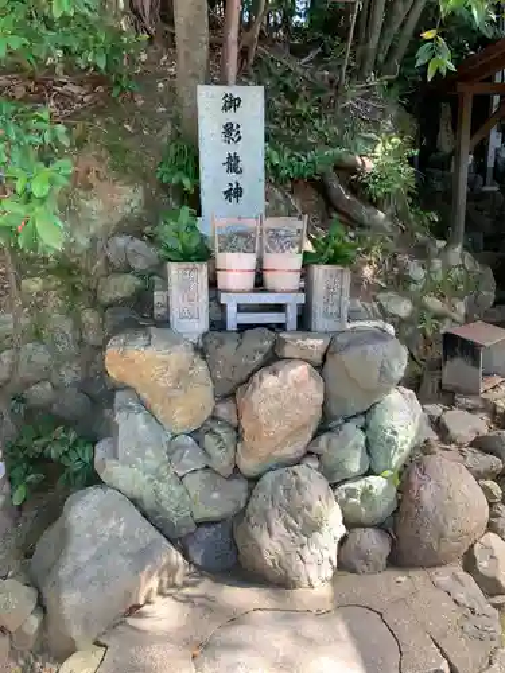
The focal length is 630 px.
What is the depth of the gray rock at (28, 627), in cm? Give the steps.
Edges: (43, 613), (13, 646)
Actual span ≈ 22.5 cm
Span in pixels = √((43 - 13)² + (646 - 613)²) = 45 px
Distance from the camera = focal length × actual span / span in pixels = 630 × 22.5 / 45 = 315.0 cm
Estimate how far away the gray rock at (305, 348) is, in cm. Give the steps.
Edges: (275, 340), (326, 351)
Actual span ≈ 30.3 cm
Span in pixels = √((326 - 275)² + (351 - 340)²) = 52 px
Distance from the camera = focal length × actual span / span in pixels = 630 × 30.3 / 52 = 367.1 cm
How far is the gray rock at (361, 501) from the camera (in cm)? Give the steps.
Edges: (334, 495), (397, 495)
Actual span ≈ 37.5 cm
Span in pixels = 397 - 334 = 63 px
Distance from the camera = focal length × actual span / span in pixels = 630 × 37.5 / 63 = 375.0 cm
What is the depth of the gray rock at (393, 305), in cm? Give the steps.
Edges: (376, 298), (412, 312)
Actual span ≈ 37.9 cm
Span in pixels = √((412 - 376)² + (312 - 298)²) = 39 px
Distance from the camera = focal length × actual span / span in pixels = 630 × 37.9 / 39 = 612.2 cm
